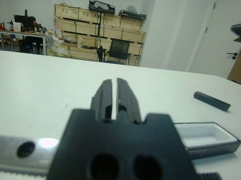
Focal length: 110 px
Query: Report the depth value at point (215, 20).
Result: 2.26 meters.
Query: Say how far the box located at (223, 141) is from point (215, 20).
Result: 3.06 meters.
Query: Along the optical axis, what's the offset from the box located at (223, 141) to point (206, 59)?
Result: 2.26 meters.
Query: Has point (88, 15) got more than 5.6 meters of space between it and the camera? Answer yes or no.
Result: No.
